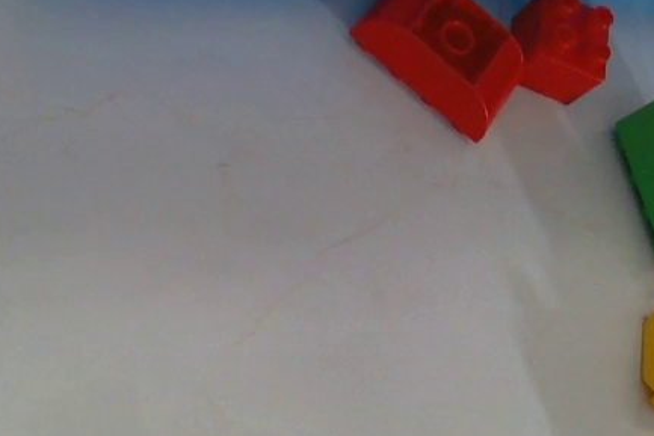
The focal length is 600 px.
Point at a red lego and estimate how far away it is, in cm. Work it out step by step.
Position in the image: (428, 32)
Endpoints: (413, 88), (482, 8)
Apparent span = sqrt((482 - 413)^2 + (88 - 8)^2) = 106 px
Real span ≈ 3.7 cm
Distance = focal length * real span / apparent span = 600 * 3.7 / 106 = 20.9 cm
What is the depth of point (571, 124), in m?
0.243
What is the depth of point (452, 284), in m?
0.213
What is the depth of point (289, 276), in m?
0.197
